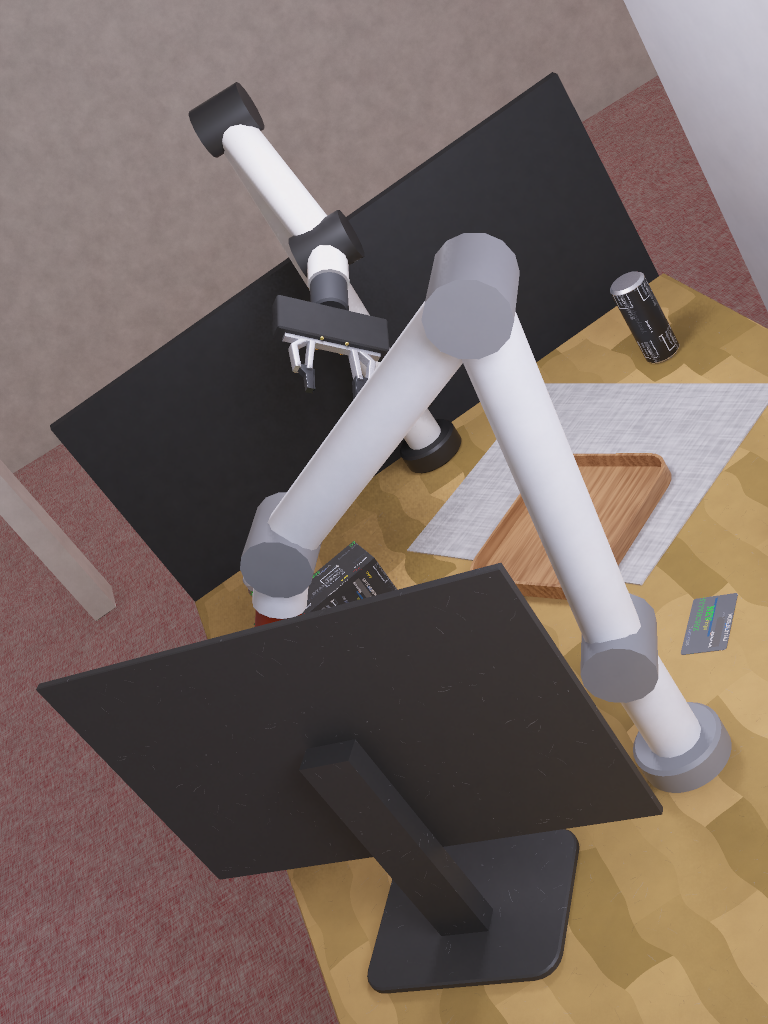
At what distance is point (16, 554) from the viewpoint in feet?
15.308

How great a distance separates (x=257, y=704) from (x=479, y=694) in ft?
0.699

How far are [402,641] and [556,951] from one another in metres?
0.374

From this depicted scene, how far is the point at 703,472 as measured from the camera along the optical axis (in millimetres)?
1723

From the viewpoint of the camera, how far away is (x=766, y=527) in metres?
1.585

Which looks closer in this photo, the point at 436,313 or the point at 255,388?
the point at 436,313

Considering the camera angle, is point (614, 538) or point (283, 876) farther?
point (283, 876)

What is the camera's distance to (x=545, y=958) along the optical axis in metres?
1.278

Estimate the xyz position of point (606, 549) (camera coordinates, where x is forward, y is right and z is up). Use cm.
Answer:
(121.9, 20.1, -3.4)

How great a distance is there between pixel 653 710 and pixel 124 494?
108.7 cm

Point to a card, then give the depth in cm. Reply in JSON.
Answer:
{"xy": [709, 624], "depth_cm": 151.2}

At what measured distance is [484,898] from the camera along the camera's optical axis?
4.420ft

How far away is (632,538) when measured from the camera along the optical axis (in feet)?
5.546

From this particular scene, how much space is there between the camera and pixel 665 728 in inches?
52.11

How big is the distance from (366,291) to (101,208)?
2.978 meters

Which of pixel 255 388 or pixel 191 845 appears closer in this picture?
pixel 191 845

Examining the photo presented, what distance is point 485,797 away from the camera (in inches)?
48.79

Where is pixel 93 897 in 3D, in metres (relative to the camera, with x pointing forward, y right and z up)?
(2.987, -0.642, -0.852)
